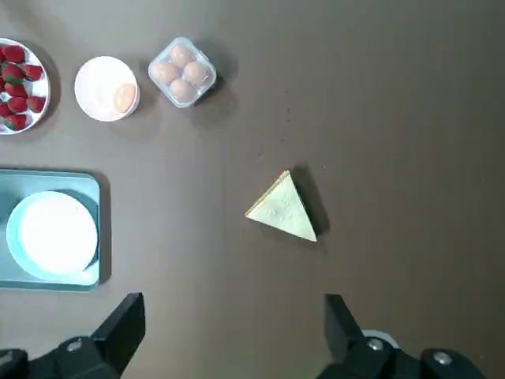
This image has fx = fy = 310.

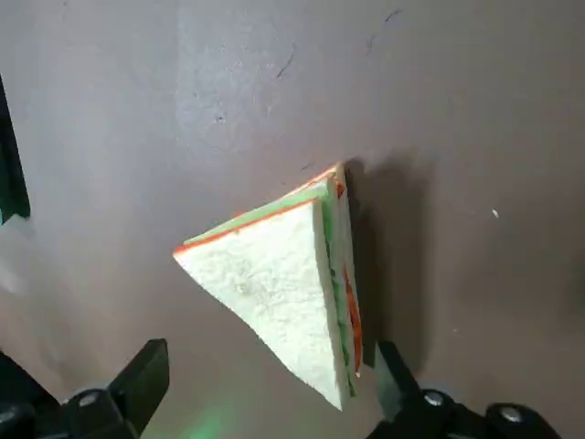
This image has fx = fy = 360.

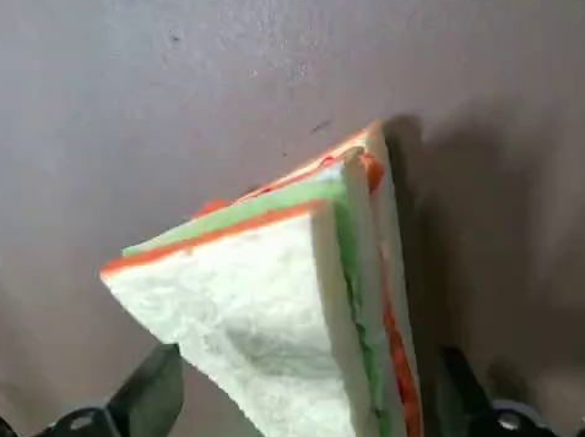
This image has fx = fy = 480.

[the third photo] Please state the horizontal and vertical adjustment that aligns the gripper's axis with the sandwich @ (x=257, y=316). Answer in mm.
Left: 15 millimetres, then up: 19 millimetres
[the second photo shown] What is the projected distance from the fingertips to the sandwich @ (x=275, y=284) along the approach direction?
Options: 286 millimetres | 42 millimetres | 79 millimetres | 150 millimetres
42 millimetres
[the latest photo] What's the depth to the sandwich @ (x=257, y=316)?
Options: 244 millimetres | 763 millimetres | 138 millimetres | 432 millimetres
138 millimetres
